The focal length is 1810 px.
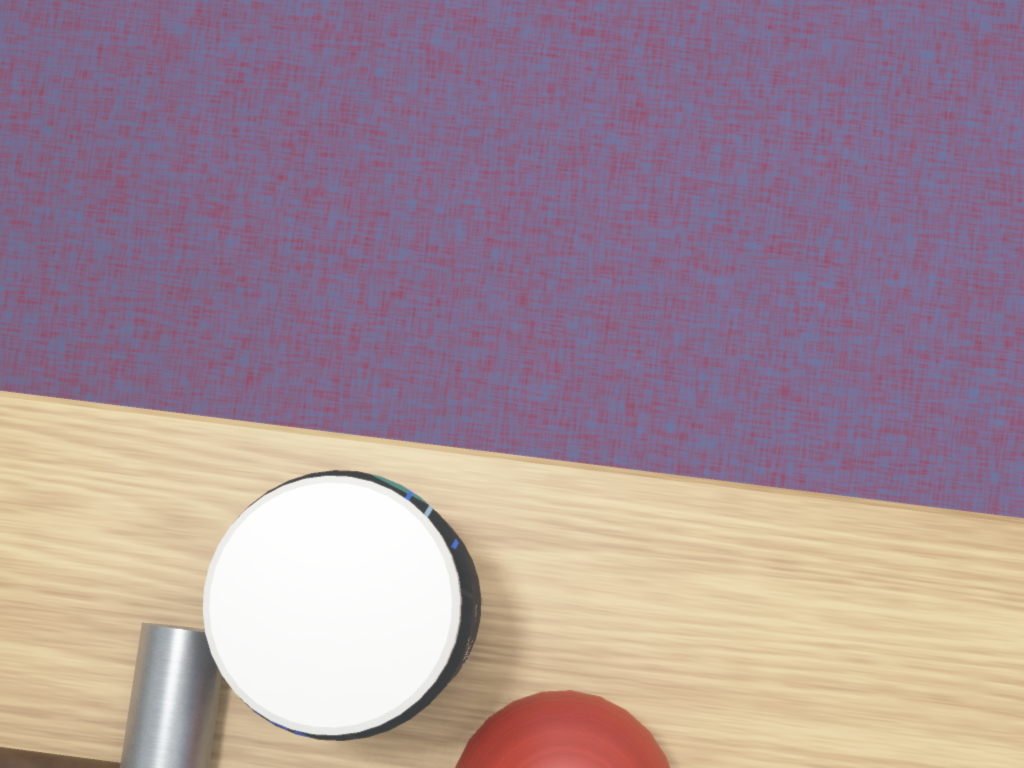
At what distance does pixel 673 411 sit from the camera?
1.19 metres

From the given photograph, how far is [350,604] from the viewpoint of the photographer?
0.45 meters

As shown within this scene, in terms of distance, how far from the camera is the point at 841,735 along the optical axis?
56.2 cm

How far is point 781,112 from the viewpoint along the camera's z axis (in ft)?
3.97

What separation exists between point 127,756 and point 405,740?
0.09 m

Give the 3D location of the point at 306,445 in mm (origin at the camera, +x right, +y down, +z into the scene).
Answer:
(-65, 20, 574)

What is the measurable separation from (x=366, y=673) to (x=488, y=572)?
0.416ft

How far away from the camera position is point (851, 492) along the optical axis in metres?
1.18

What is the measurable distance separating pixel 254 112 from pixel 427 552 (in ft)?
2.66

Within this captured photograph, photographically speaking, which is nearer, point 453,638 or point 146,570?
point 453,638

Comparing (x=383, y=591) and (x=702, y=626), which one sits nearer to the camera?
(x=383, y=591)

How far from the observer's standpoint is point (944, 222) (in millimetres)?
1200

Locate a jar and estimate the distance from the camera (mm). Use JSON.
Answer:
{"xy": [340, 605], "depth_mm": 447}

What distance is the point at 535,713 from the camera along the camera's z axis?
1.694 ft

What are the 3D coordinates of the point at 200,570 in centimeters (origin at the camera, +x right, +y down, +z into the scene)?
(-9.8, 5.9, 56.9)

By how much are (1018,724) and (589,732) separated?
0.478ft

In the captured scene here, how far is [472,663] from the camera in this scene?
0.56 metres

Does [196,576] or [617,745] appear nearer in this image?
[617,745]
